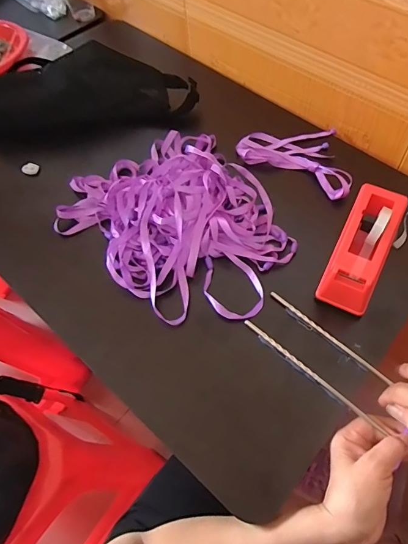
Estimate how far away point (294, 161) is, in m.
0.561
